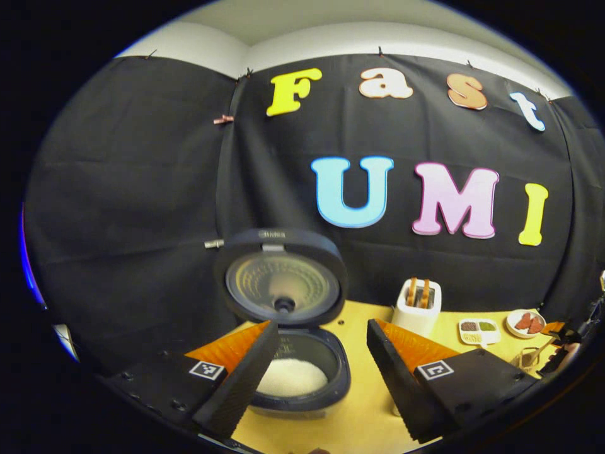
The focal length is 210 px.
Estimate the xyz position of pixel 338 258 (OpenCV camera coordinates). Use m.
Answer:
(0.052, 0.052, 0.286)

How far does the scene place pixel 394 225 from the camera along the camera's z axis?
701 millimetres

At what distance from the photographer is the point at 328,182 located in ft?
2.63

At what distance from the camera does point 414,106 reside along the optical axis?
59.1 cm

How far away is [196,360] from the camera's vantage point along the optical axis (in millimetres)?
69

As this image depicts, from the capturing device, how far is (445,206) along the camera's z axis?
601mm

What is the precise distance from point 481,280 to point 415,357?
824mm

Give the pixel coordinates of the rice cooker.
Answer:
(305,385)

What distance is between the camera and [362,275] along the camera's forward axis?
2.499 ft

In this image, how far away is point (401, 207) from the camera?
685 mm

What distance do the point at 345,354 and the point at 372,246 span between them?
0.52m

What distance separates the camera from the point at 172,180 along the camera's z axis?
0.74 meters

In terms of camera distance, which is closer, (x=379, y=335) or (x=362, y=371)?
(x=379, y=335)

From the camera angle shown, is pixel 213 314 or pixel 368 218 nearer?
pixel 368 218

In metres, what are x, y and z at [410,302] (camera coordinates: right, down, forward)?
(0.284, 0.232, 0.446)

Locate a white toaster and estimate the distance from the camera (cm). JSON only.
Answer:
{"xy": [416, 313], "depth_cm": 40.3}

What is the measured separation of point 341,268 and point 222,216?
0.85m

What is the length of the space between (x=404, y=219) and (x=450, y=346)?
541 mm
